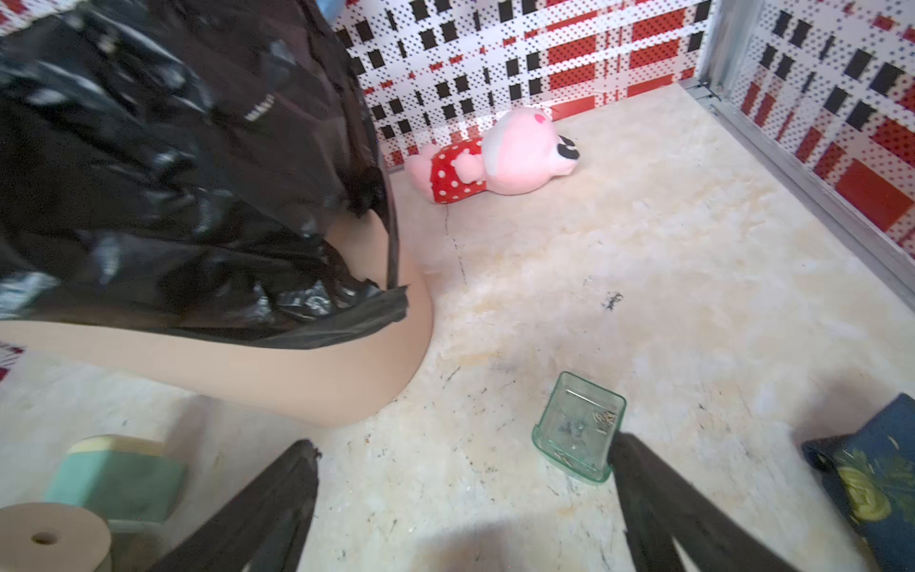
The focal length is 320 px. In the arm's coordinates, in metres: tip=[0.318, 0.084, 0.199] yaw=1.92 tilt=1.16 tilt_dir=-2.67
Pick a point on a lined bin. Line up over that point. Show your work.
Lined bin: at (297, 381)
Where the gripper would land: (530, 522)
Gap right in the picture: about -0.151 m
Gap up in the picture: about 0.074 m
Picture right, in the arm's axes = (cos(yaw), sin(yaw)) = (cos(1.92), sin(1.92)) = (-0.342, 0.940)
Picture up, in the arm's axes = (-sin(yaw), cos(yaw)) = (-0.940, -0.342)
Move = gap right * picture right + gap up * picture up = -0.151 * (-0.342, 0.940) + 0.074 * (-0.940, -0.342) = (-0.018, -0.167) m
New position = tip + move = (0.318, 0.084) + (-0.018, -0.167) = (0.300, -0.083) m
Distance to move = sqrt((-0.018)^2 + (-0.167)^2) = 0.168 m
Lined up to begin with (within 0.02 m)? 0.168 >= 0.02, so no
